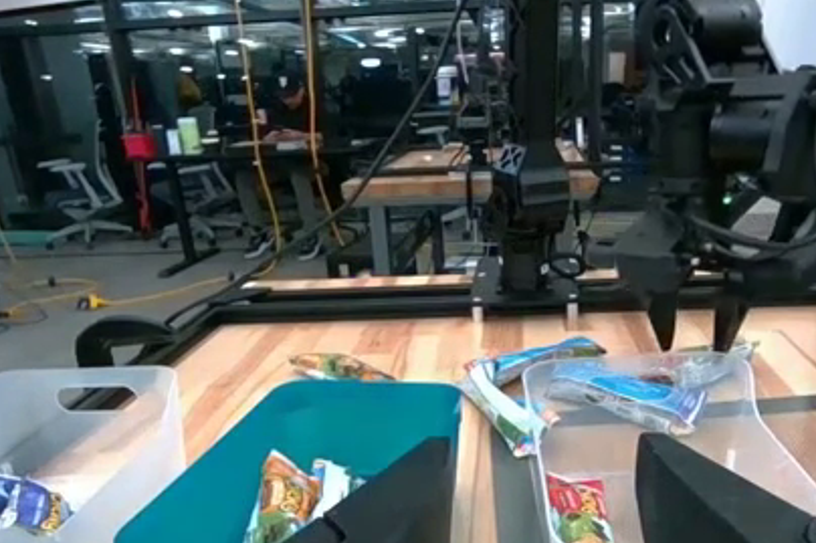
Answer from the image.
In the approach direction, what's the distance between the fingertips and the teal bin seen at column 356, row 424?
30.1 centimeters.
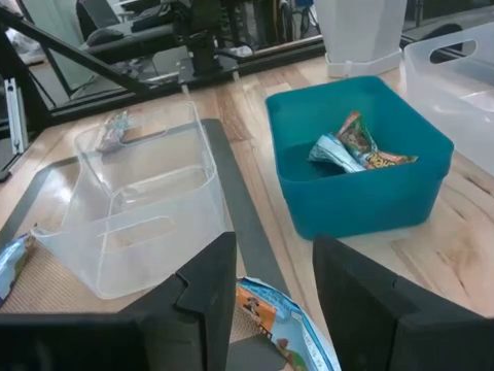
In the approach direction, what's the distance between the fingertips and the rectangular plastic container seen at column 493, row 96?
31.3 centimeters.
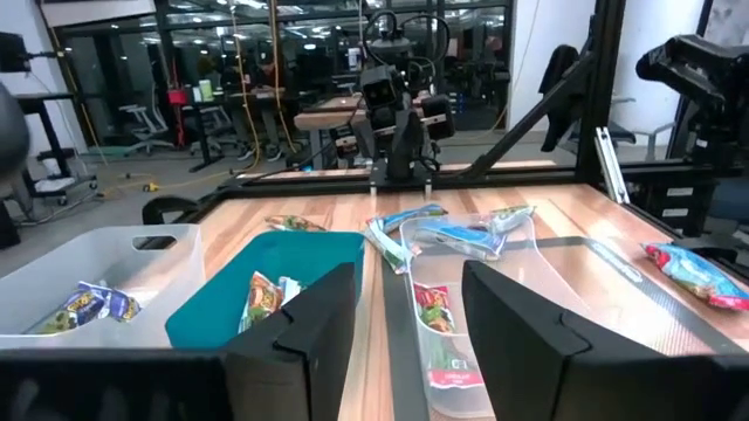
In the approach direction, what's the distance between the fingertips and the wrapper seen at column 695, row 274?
25.3 centimeters.
